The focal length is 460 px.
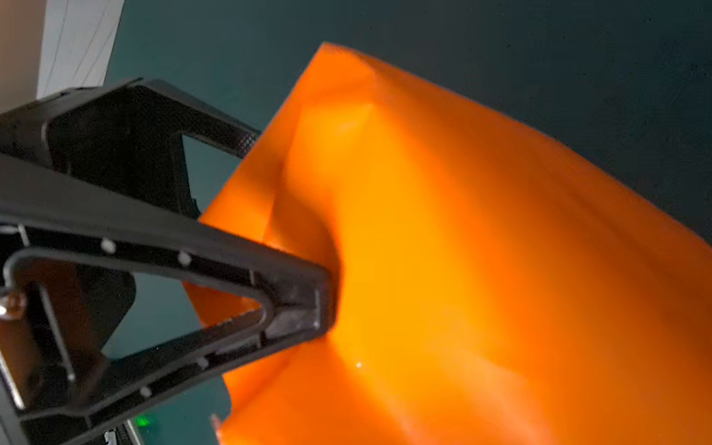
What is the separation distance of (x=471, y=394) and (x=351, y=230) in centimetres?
3.6

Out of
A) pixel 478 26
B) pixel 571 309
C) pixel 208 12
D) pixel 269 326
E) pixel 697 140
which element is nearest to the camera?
pixel 571 309

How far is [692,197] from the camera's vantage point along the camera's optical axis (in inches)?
7.26

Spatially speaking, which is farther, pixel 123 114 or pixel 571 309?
pixel 123 114

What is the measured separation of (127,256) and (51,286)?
0.019 metres

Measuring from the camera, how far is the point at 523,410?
2.95 inches

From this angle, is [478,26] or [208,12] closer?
[478,26]

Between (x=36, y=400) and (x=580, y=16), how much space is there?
0.232 m

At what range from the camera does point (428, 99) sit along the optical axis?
0.326ft

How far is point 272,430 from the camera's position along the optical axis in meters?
0.093

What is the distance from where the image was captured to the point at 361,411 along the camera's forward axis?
0.090m

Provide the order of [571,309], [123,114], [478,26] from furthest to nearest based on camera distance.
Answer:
[478,26] → [123,114] → [571,309]

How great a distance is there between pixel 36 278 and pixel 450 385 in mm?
83

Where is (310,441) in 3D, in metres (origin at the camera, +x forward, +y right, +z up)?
(0.090, -0.009, -0.041)

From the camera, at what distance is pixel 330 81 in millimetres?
102

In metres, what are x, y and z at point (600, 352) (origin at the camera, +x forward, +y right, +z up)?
(0.074, 0.034, -0.018)

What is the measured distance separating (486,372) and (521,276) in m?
0.015

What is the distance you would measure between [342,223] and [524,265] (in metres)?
0.035

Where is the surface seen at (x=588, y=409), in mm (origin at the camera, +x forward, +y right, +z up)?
(72, 32, -25)

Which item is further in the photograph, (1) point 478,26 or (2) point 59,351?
(1) point 478,26

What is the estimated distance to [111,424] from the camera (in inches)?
3.88

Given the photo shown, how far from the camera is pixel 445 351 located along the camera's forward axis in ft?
0.270

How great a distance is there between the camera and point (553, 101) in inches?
8.48
